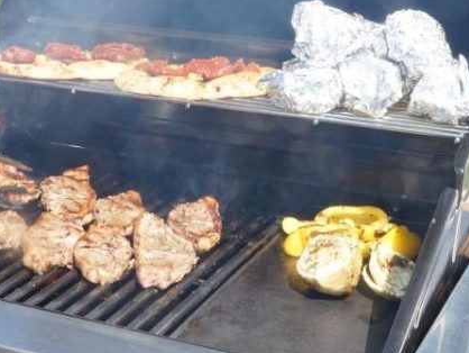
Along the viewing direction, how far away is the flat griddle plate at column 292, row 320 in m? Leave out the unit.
1.25
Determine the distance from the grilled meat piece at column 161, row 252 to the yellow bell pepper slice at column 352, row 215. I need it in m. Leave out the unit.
0.27
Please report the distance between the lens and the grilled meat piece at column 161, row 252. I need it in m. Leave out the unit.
1.33
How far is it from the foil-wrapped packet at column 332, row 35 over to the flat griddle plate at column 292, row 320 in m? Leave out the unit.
0.41
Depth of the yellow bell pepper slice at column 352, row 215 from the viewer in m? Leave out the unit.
1.45
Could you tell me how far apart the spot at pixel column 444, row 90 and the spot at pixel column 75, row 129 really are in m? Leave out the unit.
0.61
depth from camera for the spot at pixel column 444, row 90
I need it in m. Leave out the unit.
1.33
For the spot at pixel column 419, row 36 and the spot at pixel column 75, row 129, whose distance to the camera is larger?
spot at pixel column 75, row 129
